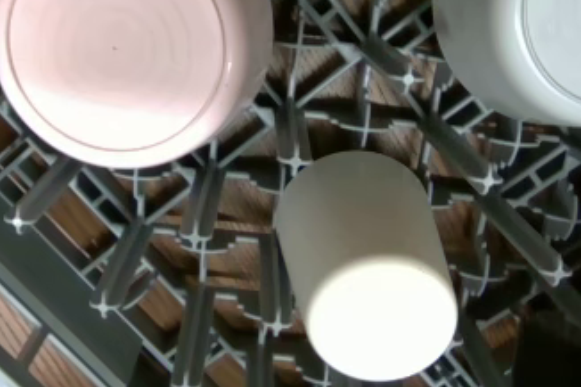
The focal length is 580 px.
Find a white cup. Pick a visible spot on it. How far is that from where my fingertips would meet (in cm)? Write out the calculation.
Where the fingertips would meet: at (235, 333), depth ≈ 9.5 cm
White cup: at (359, 241), depth ≈ 21.6 cm
Forward = object depth − fingertip depth = 21.6 − 9.5 = 12.1 cm
Right of the fingertips ≈ 4.5 cm
Down from the fingertips ≈ 0.9 cm
Total distance = √(forward² + right² + down²) = √(12.1² + 4.5² + 0.9²) = 12.9 cm
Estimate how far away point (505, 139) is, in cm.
28.9
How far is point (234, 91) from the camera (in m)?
0.217
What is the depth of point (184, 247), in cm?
32.8
